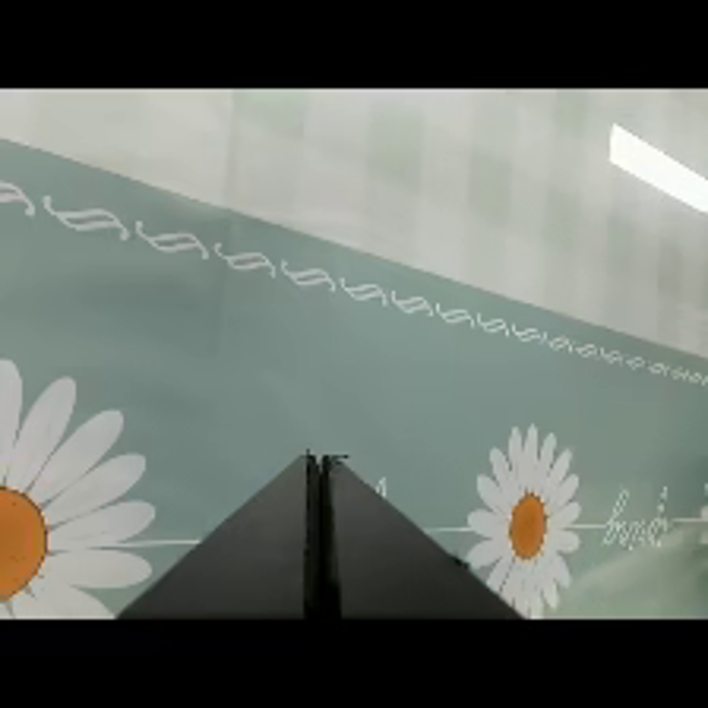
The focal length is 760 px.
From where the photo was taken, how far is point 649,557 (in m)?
0.564

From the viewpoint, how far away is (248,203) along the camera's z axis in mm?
317

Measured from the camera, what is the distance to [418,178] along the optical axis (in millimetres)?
390

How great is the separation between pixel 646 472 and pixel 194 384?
396mm

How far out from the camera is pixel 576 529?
496 mm

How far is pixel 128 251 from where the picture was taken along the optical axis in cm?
28.0

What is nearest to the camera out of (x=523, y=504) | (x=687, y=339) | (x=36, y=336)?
(x=36, y=336)

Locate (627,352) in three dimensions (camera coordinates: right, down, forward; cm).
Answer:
(21.2, -1.0, 54.2)

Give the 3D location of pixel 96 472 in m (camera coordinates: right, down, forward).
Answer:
(-0.084, 0.038, 0.272)

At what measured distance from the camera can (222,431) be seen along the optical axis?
309mm

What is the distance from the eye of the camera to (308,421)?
34.0 cm

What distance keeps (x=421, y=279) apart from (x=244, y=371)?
121 mm

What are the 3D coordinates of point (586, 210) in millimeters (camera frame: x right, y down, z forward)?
(169, -103, 502)

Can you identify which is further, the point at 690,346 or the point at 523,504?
the point at 690,346

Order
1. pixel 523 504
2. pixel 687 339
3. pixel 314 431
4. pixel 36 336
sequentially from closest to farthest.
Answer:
1. pixel 36 336
2. pixel 314 431
3. pixel 523 504
4. pixel 687 339

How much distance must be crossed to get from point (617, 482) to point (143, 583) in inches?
14.49

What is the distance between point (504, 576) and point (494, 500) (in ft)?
0.151

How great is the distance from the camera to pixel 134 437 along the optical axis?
11.11 inches

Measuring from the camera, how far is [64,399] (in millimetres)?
264

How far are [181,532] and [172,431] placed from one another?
0.040 m

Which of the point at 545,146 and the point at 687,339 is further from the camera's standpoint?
the point at 687,339

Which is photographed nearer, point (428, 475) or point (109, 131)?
point (109, 131)

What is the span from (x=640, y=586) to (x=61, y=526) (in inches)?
17.48
